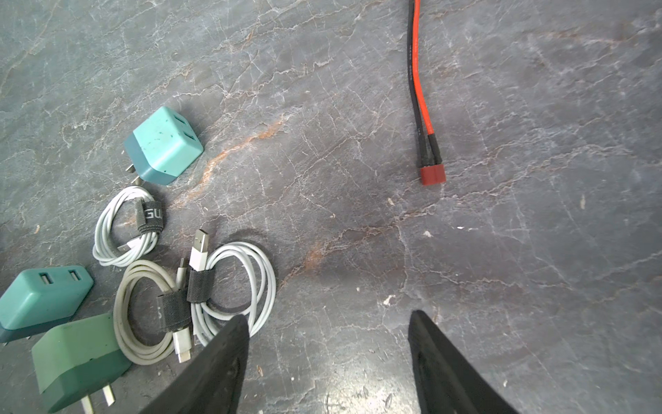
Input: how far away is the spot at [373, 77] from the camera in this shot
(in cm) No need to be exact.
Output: around 17 cm
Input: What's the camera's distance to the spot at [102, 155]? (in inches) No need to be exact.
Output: around 9 in
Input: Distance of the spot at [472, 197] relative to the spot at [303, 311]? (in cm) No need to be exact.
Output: around 13 cm
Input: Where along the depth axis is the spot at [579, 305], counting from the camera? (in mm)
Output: around 127 mm
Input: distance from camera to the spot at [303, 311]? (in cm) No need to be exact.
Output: around 16 cm
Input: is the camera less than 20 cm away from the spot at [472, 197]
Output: yes
